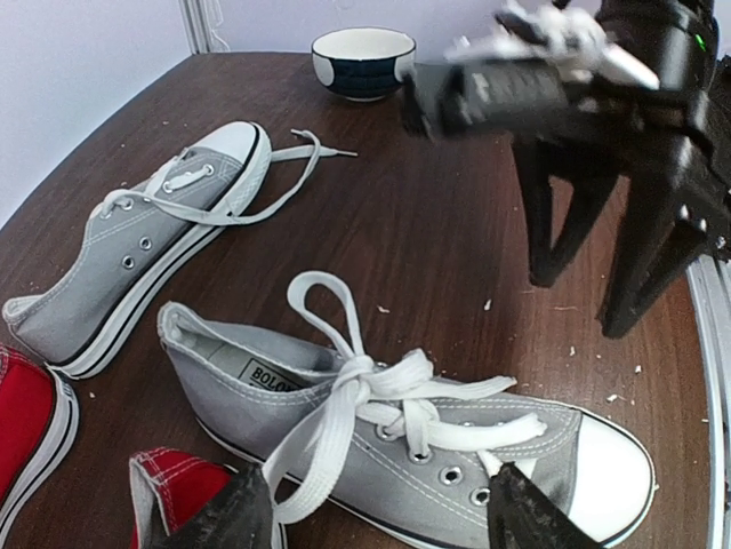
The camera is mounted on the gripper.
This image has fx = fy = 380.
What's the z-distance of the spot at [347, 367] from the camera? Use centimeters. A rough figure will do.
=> The camera is 14cm from the spot at [347, 367].
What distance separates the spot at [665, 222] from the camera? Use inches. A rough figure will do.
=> Somewhere near 4in.
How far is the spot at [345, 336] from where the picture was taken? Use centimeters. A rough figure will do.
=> 23cm.
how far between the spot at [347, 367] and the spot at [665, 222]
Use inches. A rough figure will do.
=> Roughly 5in.
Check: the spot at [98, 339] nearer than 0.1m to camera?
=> No.
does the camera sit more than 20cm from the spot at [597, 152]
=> No.
